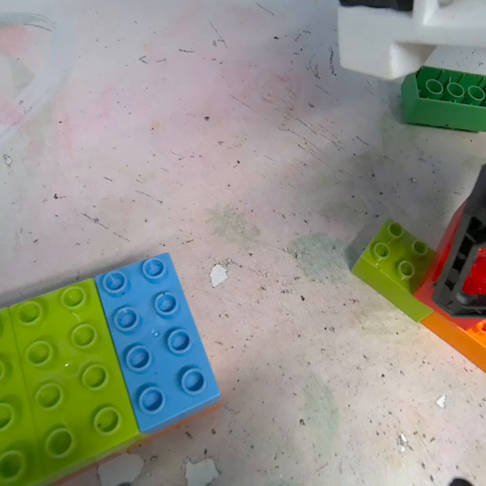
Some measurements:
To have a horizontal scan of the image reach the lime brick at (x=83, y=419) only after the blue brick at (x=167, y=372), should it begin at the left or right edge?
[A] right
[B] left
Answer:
A
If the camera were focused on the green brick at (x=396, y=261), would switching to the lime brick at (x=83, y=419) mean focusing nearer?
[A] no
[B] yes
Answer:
B
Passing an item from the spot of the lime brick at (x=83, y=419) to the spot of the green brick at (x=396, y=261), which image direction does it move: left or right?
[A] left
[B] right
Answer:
B
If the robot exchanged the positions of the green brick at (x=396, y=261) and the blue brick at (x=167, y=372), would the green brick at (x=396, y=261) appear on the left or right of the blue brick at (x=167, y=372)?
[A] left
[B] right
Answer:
A
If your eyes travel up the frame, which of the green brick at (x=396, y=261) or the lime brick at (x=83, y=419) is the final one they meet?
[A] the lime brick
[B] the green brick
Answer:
B
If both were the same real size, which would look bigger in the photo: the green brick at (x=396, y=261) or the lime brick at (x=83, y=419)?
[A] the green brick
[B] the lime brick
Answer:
B
